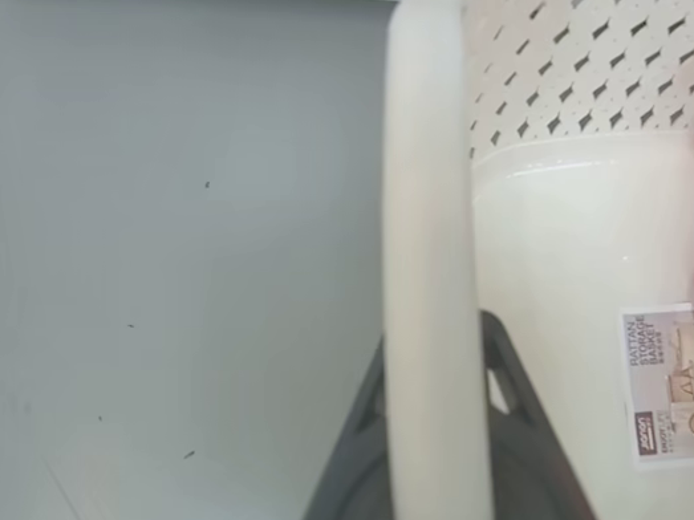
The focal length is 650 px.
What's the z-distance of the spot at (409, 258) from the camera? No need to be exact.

around 8 centimetres

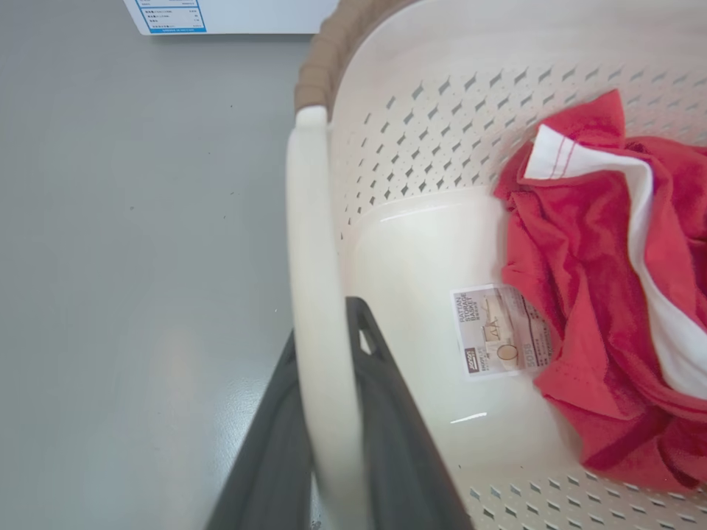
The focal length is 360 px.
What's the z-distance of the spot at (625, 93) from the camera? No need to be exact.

around 19 centimetres

